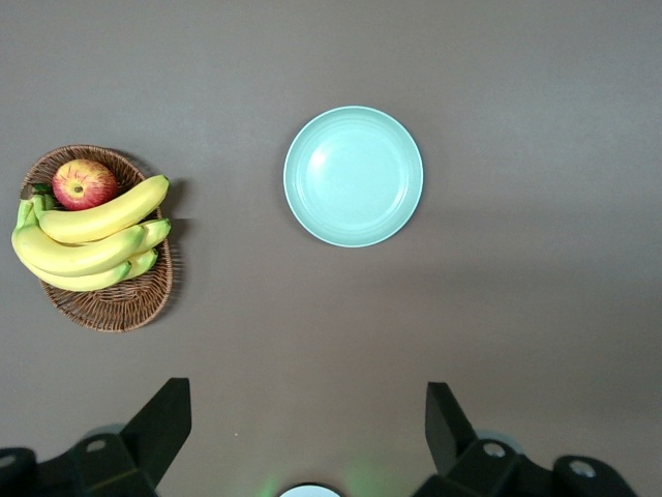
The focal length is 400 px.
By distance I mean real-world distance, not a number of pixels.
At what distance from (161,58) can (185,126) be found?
0.097 metres

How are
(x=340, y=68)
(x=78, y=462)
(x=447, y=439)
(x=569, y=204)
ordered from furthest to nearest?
1. (x=569, y=204)
2. (x=340, y=68)
3. (x=447, y=439)
4. (x=78, y=462)

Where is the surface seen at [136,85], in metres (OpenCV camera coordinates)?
(-0.283, -0.239, 0.568)

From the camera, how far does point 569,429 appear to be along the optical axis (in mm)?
675

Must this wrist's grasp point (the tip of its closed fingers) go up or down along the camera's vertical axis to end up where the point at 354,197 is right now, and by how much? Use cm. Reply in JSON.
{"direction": "up", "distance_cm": 14.4}

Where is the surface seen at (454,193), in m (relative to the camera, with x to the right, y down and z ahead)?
(0.179, -0.089, 0.597)

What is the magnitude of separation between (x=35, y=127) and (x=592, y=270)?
2.842 feet

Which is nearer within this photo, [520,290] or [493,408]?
[520,290]

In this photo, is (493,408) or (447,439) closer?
(447,439)

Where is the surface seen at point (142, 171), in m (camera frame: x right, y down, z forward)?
(-0.286, -0.121, 0.594)

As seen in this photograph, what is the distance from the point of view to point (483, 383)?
2.170 ft

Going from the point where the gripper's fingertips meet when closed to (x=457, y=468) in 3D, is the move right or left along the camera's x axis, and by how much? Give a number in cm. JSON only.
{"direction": "right", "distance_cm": 4.1}

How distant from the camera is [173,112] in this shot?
1.889 feet

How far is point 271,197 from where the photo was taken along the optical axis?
1.972ft

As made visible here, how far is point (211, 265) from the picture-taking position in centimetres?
62.5

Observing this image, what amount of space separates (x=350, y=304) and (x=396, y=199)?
7.09 inches

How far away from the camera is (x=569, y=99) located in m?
0.567

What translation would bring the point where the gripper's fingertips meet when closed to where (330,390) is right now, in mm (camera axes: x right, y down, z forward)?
(4, 168, 504)

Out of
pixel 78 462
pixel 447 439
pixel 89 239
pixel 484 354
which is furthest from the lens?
pixel 484 354

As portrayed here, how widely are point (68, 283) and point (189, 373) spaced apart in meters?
0.237

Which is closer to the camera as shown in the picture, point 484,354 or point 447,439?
point 447,439

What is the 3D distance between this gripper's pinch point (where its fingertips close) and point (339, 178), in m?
0.458

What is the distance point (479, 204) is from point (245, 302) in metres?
0.391

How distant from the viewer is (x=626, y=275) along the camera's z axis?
2.035 feet

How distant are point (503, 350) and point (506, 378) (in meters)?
0.051

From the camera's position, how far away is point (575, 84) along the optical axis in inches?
22.17

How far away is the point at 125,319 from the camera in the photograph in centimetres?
61.9
